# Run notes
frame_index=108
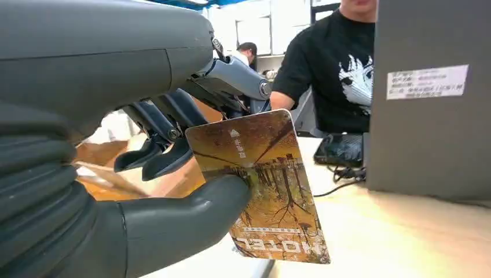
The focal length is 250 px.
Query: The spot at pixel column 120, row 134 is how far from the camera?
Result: 517 mm
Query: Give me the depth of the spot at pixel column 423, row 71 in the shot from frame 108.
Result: 244 mm
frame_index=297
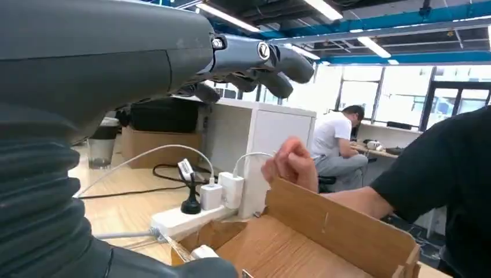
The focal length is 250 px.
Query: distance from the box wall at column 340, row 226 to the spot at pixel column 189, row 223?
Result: 259 mm
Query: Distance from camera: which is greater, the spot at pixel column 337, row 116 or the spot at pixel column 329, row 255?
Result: the spot at pixel column 337, row 116
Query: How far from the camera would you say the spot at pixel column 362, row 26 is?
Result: 3584 mm
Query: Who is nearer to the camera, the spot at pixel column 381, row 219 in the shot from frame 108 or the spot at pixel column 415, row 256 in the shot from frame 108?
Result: the spot at pixel column 415, row 256 in the shot from frame 108
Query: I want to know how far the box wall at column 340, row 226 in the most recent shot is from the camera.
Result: 291 mm
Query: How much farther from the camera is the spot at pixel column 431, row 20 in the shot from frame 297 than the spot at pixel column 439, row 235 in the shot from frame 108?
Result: 2736 mm
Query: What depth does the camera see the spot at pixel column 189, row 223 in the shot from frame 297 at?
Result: 432 mm
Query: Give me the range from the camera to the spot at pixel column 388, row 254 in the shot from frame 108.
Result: 232 mm
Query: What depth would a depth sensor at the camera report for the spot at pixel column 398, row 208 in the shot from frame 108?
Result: 296 mm
